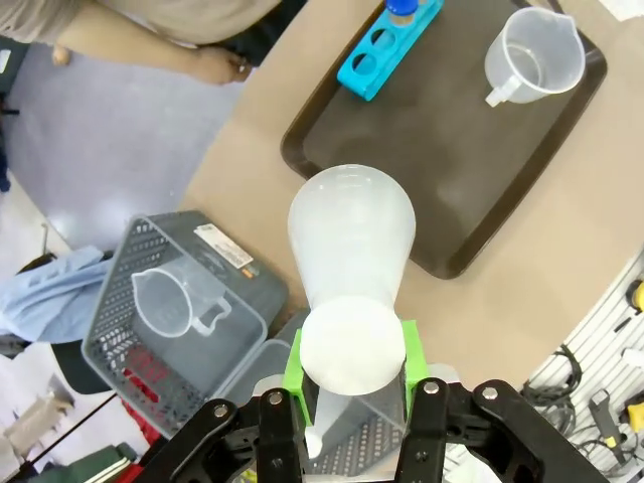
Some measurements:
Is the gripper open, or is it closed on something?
The gripper is closed on a white, translucent container.

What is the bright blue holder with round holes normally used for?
It is normally used for holding tubes upright.

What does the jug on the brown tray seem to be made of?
It seems to be made of clear, slightly cloudy plastic.

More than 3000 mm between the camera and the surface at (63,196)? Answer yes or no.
No

